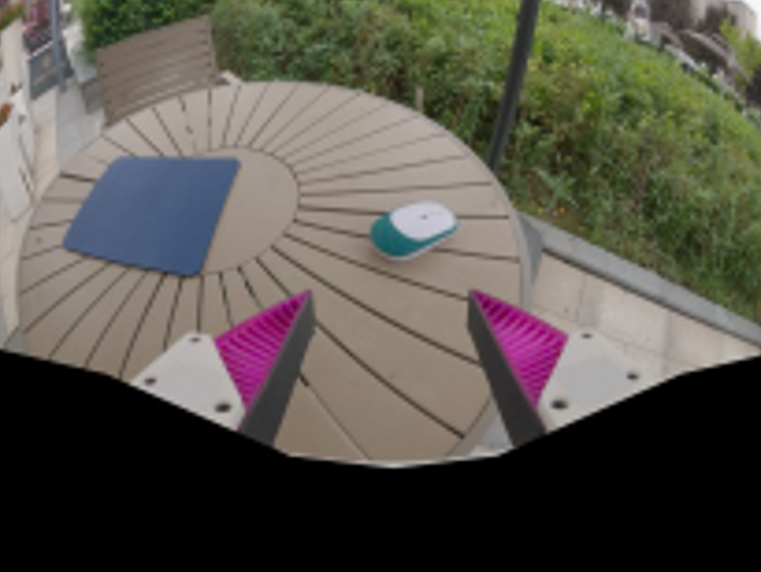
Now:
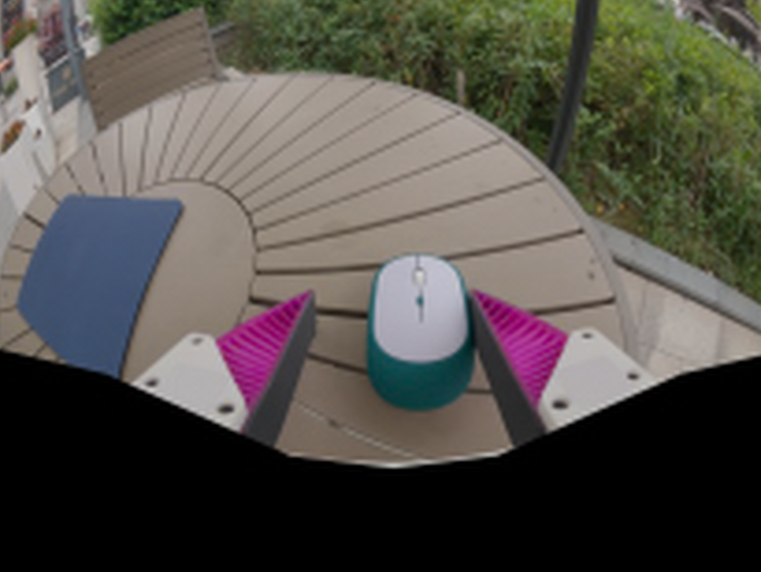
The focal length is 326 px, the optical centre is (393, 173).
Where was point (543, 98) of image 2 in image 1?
[492, 114]
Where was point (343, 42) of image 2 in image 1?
[315, 55]
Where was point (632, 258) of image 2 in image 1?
[569, 252]
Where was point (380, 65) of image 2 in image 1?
[349, 78]
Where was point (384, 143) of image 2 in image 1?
[370, 131]
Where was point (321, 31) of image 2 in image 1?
[295, 43]
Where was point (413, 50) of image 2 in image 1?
[380, 66]
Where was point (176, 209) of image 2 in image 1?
[235, 166]
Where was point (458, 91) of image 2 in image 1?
[417, 104]
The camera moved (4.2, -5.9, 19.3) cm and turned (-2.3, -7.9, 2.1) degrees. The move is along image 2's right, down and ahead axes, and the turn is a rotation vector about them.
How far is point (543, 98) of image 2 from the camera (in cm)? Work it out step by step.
Same point in image 1: (492, 114)
Lens distortion: too large to triangulate
Depth ≈ 130.2 cm
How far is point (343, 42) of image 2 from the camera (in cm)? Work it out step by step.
Same point in image 1: (315, 55)
Lens distortion: too large to triangulate
Depth ≈ 196.7 cm
